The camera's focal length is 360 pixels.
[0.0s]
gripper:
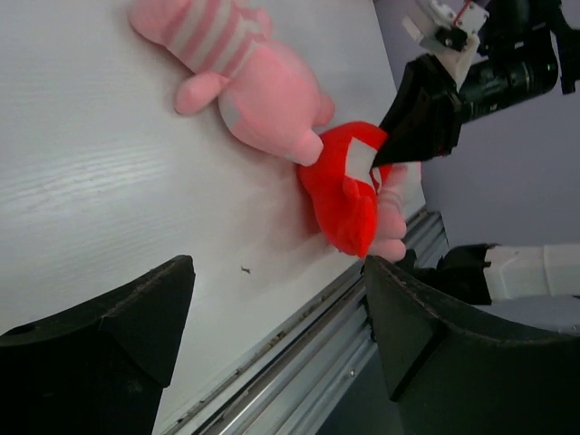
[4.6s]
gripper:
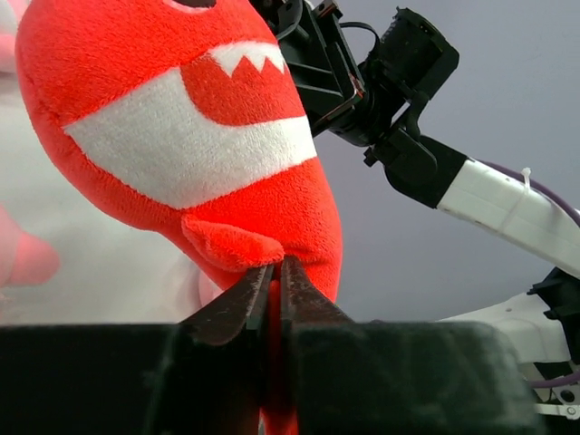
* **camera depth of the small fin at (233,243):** 129 millimeters
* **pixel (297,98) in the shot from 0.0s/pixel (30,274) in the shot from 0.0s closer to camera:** pixel (30,274) in the shot from 0.0s
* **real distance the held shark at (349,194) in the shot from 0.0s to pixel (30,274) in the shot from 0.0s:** 266 millimeters
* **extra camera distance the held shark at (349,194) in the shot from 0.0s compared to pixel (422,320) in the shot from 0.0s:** 272 millimeters
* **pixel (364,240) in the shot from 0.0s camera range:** 336 millimeters
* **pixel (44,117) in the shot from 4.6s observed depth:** 116 millimeters
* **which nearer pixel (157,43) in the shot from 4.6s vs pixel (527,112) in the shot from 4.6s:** pixel (157,43) in the shot from 4.6s
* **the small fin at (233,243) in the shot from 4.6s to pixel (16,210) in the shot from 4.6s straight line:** 291 millimeters
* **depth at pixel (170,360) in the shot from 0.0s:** 121 millimeters
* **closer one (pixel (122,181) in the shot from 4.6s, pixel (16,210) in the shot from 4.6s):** pixel (122,181) in the shot from 4.6s
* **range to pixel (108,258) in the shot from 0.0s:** 251 millimeters
